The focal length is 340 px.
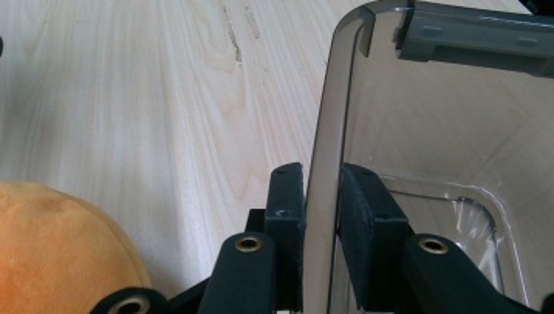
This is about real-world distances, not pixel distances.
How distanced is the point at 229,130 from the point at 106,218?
0.437 ft

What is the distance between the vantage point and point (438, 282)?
0.06m

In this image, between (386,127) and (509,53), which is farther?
(386,127)

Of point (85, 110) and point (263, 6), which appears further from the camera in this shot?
point (263, 6)

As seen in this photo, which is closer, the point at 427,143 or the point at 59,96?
the point at 427,143

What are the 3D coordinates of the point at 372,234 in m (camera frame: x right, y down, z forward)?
(0.021, 0.017, 0.072)

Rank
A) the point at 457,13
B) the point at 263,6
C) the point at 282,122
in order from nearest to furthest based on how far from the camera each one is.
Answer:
the point at 457,13
the point at 282,122
the point at 263,6

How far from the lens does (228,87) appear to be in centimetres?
31.3

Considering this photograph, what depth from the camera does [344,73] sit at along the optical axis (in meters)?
0.13

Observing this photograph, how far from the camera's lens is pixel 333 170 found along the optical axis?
95mm

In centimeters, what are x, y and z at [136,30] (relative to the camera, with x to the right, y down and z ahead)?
(-14.6, -13.3, 35.9)

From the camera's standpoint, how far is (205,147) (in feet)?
0.90

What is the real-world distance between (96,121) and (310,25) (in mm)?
231

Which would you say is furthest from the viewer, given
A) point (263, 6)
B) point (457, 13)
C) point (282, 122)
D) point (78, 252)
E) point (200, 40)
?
point (263, 6)

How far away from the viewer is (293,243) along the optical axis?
0.241 ft

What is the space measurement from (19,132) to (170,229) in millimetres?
164

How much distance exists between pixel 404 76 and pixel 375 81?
17mm

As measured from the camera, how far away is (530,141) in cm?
21.4

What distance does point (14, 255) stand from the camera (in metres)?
0.13

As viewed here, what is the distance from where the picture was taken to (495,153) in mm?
233

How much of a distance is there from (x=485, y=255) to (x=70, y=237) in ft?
0.83

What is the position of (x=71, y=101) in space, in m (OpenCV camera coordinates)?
(-0.182, -0.049, 0.304)

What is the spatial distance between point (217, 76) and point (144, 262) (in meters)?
0.18
